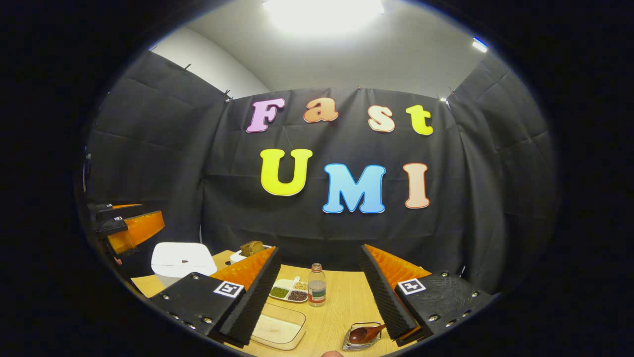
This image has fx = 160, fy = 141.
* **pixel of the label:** (317, 294)
